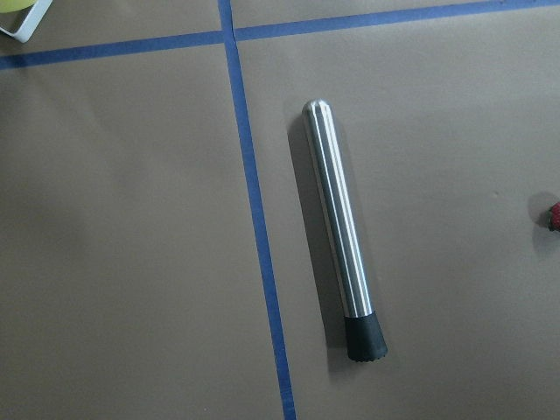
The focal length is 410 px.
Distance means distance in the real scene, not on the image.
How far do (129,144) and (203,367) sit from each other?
0.608ft

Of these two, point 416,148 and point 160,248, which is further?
point 416,148

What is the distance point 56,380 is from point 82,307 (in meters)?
0.06

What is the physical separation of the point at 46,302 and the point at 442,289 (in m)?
0.32

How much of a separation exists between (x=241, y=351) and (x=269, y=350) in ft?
0.07

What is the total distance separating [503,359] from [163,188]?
32.5 centimetres

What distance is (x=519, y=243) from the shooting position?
35.4 centimetres

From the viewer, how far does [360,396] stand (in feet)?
1.12

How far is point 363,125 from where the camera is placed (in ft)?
1.10

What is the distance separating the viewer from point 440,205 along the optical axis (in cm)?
34.5

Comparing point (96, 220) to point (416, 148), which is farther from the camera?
point (416, 148)

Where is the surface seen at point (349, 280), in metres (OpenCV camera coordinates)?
(0.054, 0.053, 0.318)

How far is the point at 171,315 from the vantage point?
1.054 feet

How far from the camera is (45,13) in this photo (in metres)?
0.30

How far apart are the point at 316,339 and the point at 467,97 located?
0.24m

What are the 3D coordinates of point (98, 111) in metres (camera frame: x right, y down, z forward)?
(-0.139, -0.077, 0.311)

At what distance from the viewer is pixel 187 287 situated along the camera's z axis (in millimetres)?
322

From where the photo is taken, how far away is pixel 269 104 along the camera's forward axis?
326 millimetres

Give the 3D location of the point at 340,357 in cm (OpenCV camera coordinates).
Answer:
(5.0, 12.1, 33.9)

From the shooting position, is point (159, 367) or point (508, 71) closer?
point (159, 367)

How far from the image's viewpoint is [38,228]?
1.010ft
